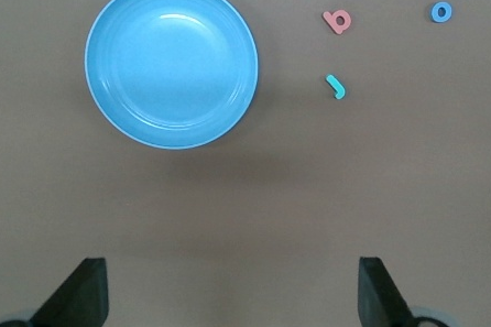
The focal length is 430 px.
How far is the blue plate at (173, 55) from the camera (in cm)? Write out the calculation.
Actual span ~ 19.8 cm
Opposite edges: (85, 64), (258, 64)
Span in the image = 258 - 85 = 173 px
Distance = focal length * actual span / span in the image = 430 * 19.8 / 173 = 49.2 cm
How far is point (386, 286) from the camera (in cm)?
12.6
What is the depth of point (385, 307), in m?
0.116
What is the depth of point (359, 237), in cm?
58.7
